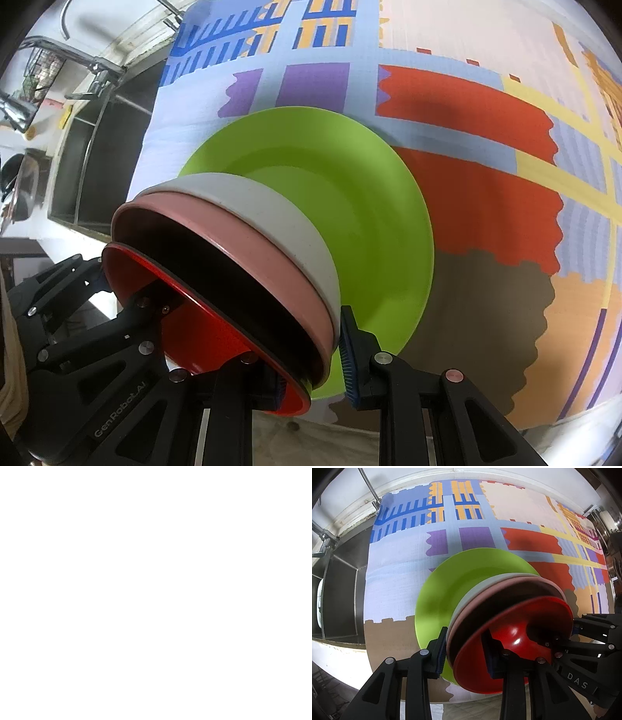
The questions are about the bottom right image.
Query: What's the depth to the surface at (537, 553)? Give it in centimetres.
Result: 19.9 cm.
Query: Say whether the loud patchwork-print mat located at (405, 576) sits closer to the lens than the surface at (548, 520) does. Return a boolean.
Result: True
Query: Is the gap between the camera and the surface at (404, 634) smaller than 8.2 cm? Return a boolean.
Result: False
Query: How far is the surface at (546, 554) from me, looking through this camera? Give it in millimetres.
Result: 201 mm.
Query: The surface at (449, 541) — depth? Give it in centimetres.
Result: 18.9 cm.
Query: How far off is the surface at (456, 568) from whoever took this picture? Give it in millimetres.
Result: 159 mm.
